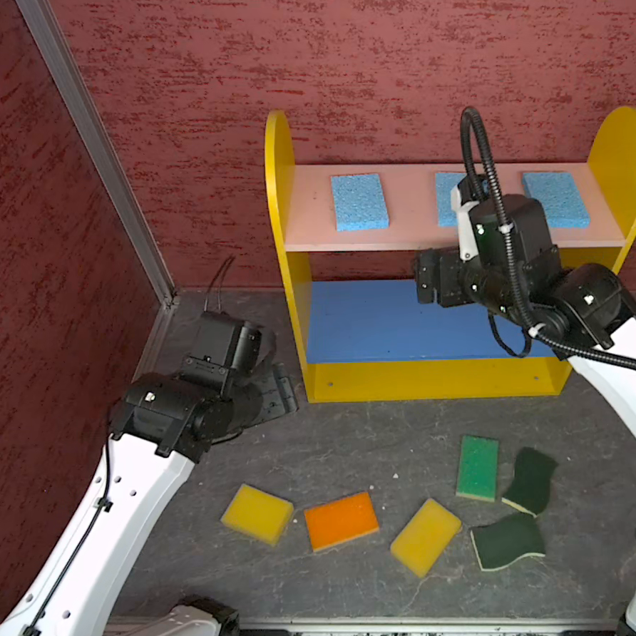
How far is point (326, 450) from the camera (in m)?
0.976
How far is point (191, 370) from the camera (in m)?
0.520
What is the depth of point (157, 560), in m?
0.859
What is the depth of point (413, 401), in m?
1.052
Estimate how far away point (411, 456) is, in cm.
97.2
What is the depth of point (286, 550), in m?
0.863
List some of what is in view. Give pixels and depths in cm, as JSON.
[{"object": "orange sponge", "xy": [331, 524], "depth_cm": 87.5}, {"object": "yellow sponge", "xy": [421, 545], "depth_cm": 85.5}, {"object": "green yellow scrub sponge", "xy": [478, 467], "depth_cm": 93.7}]
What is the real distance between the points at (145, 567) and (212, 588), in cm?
12.0
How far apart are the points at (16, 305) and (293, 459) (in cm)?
50.8
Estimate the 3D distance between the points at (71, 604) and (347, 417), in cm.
65.7
